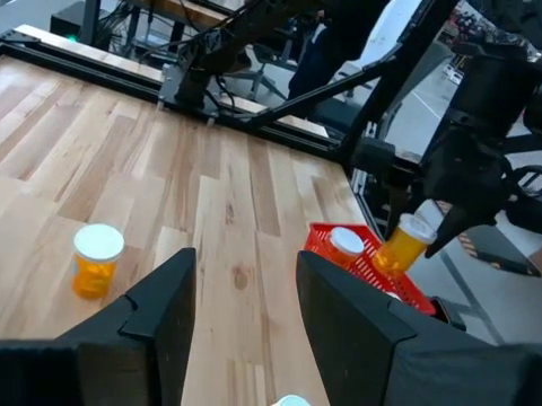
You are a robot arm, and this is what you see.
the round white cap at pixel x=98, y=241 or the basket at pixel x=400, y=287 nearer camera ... the round white cap
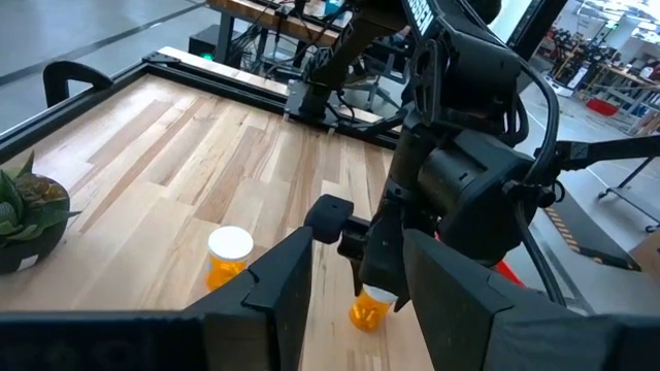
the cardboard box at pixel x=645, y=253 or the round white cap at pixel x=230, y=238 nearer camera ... the round white cap
